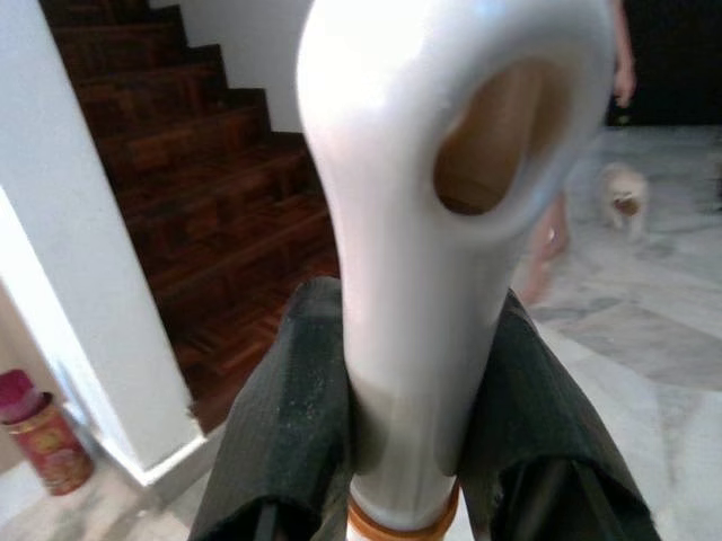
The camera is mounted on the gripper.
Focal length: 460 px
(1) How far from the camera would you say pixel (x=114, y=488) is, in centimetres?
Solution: Maybe 105.1 cm.
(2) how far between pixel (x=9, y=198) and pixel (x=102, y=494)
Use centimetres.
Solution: Close to 71.3 cm.
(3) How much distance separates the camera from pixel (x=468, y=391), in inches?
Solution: 2.6 in from the camera.
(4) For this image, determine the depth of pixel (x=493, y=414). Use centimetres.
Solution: Depth: 6.4 cm.
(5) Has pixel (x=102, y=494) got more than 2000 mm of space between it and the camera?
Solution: no
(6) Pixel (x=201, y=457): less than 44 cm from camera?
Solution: no
